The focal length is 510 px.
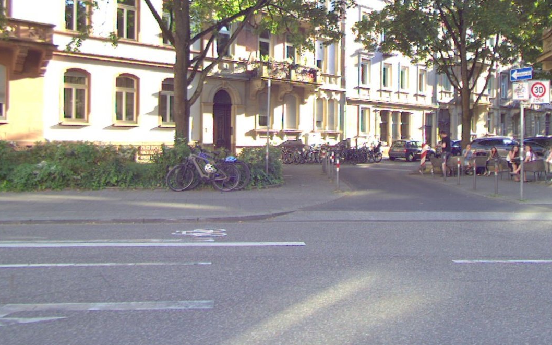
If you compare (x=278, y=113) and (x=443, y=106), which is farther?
(x=443, y=106)

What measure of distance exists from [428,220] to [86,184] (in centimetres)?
857

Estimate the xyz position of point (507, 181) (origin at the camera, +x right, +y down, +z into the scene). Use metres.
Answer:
(7.56, 0.26, 16.74)

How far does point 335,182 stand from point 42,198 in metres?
7.88

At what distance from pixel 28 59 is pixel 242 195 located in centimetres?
1390

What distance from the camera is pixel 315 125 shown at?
33.8 metres

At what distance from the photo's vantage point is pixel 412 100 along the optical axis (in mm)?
40916

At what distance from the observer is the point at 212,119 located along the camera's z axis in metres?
28.0

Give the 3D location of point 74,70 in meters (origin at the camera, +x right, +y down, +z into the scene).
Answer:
(-9.00, -4.39, 22.75)

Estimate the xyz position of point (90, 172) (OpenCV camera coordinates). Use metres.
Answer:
(-4.88, -0.02, 13.61)

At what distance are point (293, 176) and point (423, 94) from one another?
28.2m

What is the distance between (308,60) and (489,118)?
27.8 meters

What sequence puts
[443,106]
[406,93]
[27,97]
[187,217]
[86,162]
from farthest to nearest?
[443,106], [406,93], [27,97], [86,162], [187,217]

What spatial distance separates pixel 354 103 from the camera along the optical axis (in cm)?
3614

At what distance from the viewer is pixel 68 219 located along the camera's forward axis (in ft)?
31.4

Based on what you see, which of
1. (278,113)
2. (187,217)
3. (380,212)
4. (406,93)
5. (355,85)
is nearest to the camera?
(187,217)

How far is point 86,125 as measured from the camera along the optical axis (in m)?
23.1

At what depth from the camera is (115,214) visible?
9.74 metres

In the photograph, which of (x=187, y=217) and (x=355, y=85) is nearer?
(x=187, y=217)

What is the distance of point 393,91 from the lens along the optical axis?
39286 millimetres

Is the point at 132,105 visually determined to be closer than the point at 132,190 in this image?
No

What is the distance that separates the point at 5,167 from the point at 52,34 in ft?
33.9

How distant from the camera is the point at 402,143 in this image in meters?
33.6
